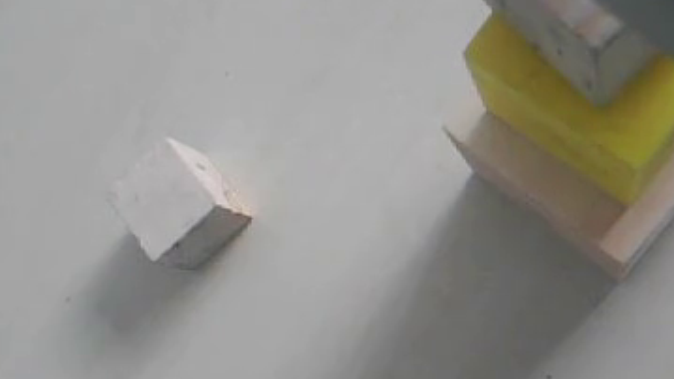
Operator: If a vertical line is drawn on the image halfway between the yellow cube @ [624, 139] and the small cube @ [177, 205], is the small cube @ [177, 205] to its left or right?
Robot: Left.
Operator: Which direction, right or left as seen in the image, should the small cube @ [177, 205] be nudged to get it farther from the yellow cube @ [624, 139]?
Robot: Left.
